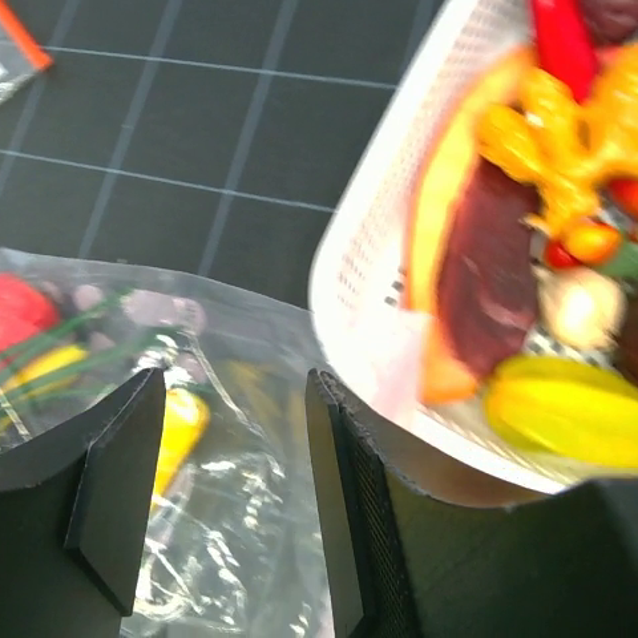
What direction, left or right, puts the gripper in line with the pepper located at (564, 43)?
right
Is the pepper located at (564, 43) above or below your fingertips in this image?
above
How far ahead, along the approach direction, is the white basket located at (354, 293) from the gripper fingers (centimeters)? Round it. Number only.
14
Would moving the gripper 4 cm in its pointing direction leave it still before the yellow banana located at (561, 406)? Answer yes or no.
yes
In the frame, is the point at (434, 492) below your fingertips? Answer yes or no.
yes
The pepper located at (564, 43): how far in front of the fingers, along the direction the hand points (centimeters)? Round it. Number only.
25
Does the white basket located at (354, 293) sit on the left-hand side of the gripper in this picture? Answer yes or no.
no
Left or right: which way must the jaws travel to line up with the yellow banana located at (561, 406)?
right
